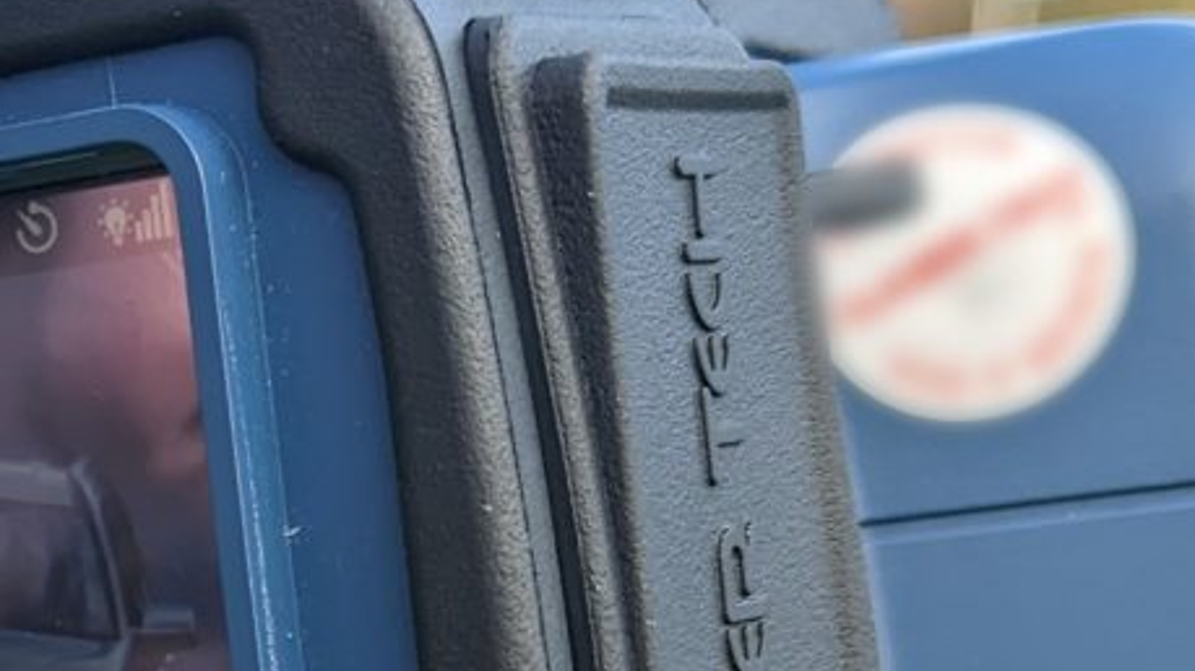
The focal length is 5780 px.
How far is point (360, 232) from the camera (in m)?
0.408
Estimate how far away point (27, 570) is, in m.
0.434
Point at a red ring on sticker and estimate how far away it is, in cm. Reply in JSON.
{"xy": [980, 263], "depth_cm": 45.6}
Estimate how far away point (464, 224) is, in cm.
40.5
